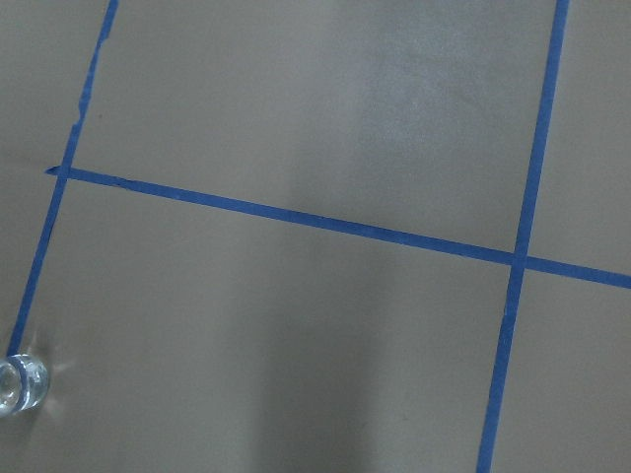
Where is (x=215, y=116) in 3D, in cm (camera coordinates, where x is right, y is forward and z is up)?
(-9.0, 40.6, 10.5)

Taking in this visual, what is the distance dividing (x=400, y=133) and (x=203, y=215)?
18.3 cm

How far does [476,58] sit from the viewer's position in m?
0.385

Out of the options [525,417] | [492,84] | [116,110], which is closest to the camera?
[525,417]

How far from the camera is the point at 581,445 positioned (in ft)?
1.111

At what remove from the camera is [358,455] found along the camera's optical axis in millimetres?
356

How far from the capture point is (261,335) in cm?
37.7

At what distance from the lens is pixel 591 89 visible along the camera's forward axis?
1.216 ft

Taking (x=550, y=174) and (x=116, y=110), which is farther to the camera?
(x=116, y=110)

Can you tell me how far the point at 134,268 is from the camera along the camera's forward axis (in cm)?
39.7

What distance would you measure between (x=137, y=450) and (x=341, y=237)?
244 millimetres

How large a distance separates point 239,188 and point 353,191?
99 mm

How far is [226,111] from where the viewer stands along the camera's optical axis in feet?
1.329

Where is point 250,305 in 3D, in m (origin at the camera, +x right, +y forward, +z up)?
(-0.055, 0.381, -0.059)

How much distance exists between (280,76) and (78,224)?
0.734 ft

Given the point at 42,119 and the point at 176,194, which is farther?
the point at 42,119

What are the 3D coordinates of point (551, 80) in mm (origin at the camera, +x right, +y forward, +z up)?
(194, 375, 128)

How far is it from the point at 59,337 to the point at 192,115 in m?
0.227

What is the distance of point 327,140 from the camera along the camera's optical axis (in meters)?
0.391

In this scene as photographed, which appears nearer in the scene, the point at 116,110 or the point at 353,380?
the point at 353,380

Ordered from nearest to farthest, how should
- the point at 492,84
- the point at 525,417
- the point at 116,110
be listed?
the point at 525,417 → the point at 492,84 → the point at 116,110

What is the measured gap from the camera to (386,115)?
38.8cm

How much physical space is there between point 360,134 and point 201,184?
145mm
